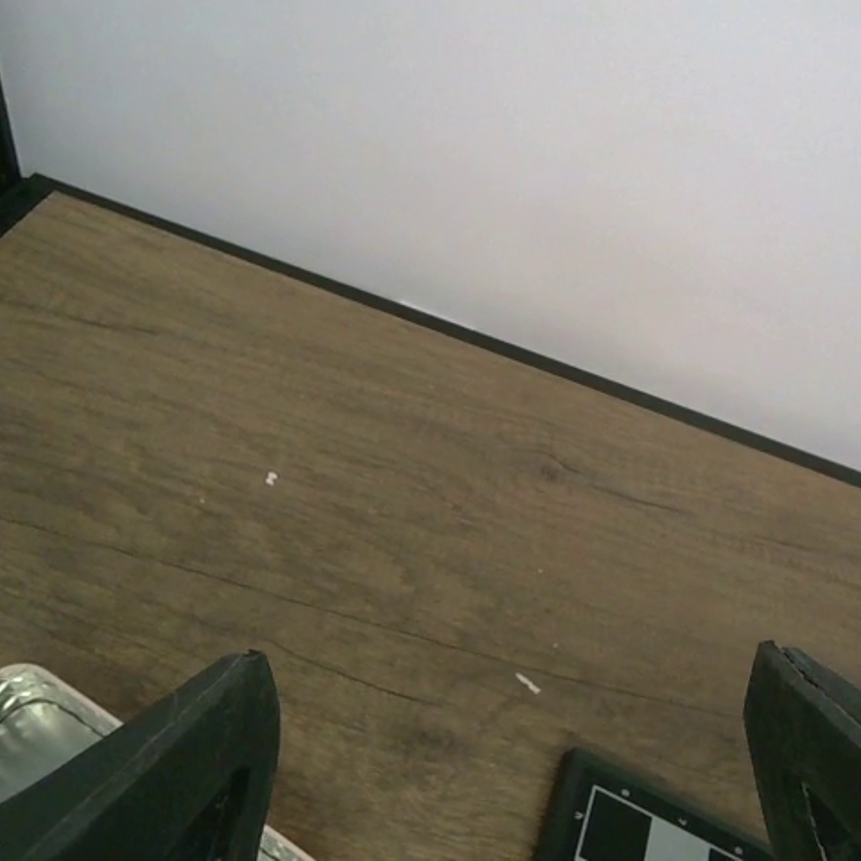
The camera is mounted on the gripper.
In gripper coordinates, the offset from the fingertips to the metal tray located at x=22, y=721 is 202 mm left, 157 mm down and 139 mm forward.
